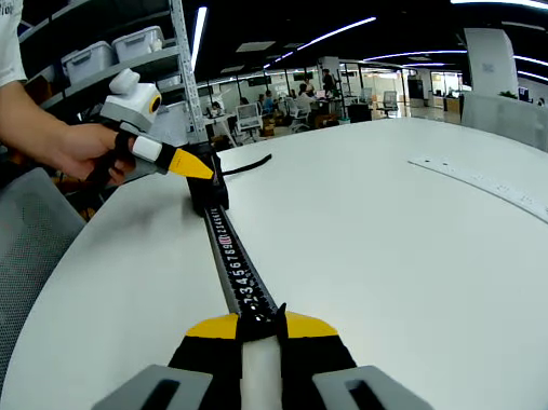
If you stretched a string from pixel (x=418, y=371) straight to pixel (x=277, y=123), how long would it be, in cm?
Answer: 555.9
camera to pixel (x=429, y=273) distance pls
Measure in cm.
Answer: 12.9
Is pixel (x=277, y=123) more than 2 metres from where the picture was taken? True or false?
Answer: true
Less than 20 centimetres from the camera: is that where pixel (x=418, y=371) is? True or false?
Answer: true
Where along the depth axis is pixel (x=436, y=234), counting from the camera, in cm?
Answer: 16.3
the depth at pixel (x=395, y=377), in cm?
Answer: 7.6
